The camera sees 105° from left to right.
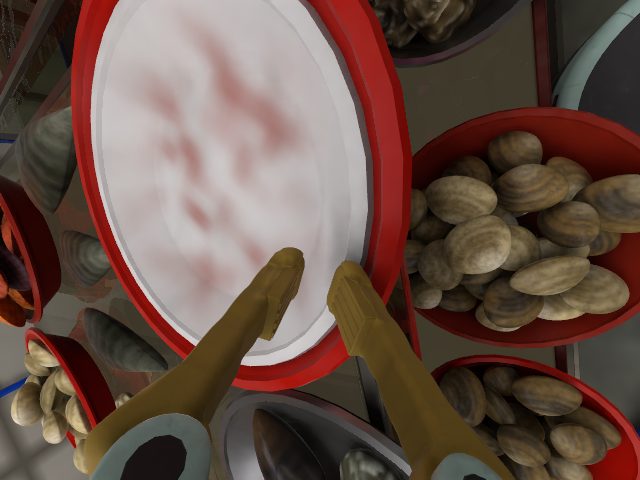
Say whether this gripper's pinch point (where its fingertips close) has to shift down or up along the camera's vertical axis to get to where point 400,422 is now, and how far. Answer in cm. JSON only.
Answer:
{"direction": "down", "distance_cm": 3.6}

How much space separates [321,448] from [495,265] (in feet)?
1.070

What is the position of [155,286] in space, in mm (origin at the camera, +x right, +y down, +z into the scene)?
(-181, 51, 271)

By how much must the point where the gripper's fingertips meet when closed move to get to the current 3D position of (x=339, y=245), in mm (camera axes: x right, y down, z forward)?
(14, -17, 19)

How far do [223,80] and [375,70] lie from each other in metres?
0.148

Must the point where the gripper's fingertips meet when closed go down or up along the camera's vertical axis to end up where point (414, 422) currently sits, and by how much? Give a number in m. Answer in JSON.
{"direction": "down", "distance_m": 0.031}

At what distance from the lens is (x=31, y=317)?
0.547 metres

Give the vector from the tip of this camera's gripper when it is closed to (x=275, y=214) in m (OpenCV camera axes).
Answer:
(-0.035, -0.042, 0.072)

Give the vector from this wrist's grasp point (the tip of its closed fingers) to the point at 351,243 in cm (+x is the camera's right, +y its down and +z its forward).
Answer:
(2.0, -1.9, 0.4)

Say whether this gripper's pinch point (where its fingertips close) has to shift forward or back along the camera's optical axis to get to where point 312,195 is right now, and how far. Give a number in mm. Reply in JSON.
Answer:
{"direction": "forward", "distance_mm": 51}

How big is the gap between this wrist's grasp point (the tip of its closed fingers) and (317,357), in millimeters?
67

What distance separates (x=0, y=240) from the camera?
0.460 m

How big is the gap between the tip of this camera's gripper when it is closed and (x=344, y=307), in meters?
0.027

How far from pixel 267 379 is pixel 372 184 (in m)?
0.170

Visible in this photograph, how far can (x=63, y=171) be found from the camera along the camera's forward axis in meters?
0.342

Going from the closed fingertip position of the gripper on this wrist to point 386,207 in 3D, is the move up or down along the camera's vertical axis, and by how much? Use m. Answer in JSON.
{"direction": "up", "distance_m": 0.036}

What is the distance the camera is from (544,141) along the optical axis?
37.8cm

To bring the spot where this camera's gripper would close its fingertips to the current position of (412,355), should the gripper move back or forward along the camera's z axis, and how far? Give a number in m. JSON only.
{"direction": "back", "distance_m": 0.047}

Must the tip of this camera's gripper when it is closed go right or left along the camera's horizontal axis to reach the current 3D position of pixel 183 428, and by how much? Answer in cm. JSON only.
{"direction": "left", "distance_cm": 2.4}

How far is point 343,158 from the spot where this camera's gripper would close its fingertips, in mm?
67
